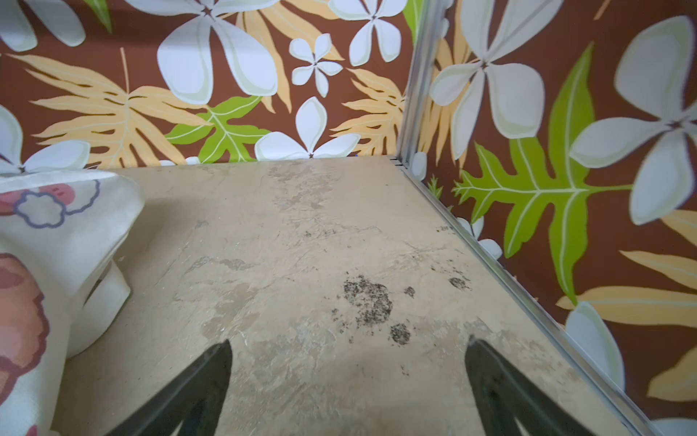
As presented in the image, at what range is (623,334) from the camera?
0.24 meters

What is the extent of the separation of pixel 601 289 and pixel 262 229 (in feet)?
1.27

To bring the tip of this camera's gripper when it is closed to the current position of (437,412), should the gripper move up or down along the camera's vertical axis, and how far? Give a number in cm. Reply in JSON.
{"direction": "down", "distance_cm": 8.4}

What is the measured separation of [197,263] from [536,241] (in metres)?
0.41

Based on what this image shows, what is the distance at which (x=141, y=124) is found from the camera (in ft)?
1.44

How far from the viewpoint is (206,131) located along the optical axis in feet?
1.54

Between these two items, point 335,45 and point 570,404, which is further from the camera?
point 335,45

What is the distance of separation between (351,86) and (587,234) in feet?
1.42

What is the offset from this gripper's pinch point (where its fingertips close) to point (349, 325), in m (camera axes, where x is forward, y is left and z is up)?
(0.134, -0.001, -0.044)

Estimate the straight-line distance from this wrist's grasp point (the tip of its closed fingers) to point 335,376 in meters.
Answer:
0.12

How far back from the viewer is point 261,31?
1.344 ft

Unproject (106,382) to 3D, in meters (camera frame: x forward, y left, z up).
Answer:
(0.181, 0.179, -0.114)

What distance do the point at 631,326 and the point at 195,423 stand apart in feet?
1.16

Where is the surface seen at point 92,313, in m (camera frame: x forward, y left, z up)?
(0.202, 0.211, -0.074)

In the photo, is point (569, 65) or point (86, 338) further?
point (569, 65)

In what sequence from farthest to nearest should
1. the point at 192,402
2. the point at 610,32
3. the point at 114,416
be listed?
the point at 610,32
the point at 114,416
the point at 192,402

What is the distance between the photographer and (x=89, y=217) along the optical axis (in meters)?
0.21

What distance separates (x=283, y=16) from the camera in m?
0.41

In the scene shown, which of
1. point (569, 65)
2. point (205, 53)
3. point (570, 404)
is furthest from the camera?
point (205, 53)

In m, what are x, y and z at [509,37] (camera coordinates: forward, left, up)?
(0.319, -0.213, 0.220)

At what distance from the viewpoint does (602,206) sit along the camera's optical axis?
0.24 m

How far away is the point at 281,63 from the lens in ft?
1.45

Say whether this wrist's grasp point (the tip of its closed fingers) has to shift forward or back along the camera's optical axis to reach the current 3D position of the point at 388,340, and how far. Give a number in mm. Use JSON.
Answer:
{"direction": "forward", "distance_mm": 125}

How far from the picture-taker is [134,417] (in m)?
0.06

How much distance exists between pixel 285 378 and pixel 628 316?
320 millimetres

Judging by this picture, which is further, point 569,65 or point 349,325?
point 569,65

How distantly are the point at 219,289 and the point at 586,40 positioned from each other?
43.3 cm
